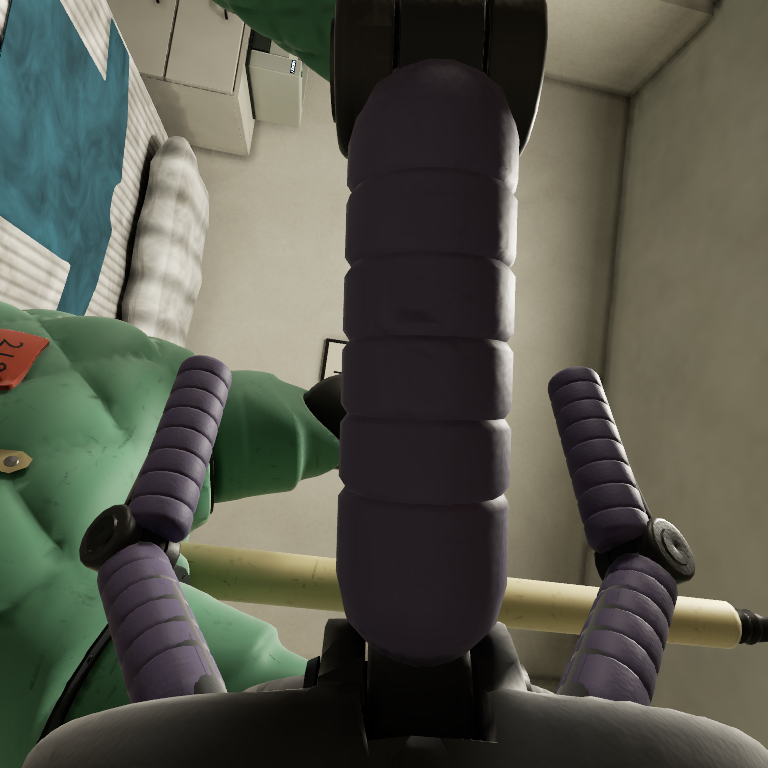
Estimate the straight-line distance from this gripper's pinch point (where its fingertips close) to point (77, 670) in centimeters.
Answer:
35.4

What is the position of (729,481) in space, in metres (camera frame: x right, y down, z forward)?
(1.110, 0.313, 1.759)

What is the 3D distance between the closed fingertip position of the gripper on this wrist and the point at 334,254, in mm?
2373

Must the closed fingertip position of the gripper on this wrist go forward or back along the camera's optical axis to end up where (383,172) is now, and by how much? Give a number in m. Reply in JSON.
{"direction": "back", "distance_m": 0.089}

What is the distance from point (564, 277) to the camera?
2.593 m

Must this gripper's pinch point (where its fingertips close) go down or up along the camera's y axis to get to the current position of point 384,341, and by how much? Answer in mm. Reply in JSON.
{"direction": "down", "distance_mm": 19}

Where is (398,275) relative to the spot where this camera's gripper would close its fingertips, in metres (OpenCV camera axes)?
(-0.002, 0.014, -0.090)

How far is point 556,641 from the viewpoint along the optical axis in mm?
2457

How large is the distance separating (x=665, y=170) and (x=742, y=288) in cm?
79.0

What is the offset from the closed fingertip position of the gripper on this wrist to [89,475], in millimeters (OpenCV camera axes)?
(-210, 87, 257)

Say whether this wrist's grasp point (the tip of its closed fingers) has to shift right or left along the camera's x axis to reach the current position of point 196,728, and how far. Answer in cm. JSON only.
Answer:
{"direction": "left", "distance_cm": 1.6}

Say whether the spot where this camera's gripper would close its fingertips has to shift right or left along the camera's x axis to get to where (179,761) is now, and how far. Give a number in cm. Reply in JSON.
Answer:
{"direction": "left", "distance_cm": 1.7}

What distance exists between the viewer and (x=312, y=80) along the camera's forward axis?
8.100ft

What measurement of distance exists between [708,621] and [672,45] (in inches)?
102.64

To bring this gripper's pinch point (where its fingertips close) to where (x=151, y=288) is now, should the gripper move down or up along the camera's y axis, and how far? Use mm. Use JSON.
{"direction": "up", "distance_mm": 285}

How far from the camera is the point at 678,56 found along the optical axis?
7.772 feet

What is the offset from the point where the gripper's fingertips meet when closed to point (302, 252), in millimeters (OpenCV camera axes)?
(-361, -556, 2276)

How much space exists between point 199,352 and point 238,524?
2.422ft

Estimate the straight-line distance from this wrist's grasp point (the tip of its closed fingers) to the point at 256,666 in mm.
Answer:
349

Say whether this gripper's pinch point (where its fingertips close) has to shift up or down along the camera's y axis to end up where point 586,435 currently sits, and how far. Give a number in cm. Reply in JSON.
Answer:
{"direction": "down", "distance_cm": 3.4}
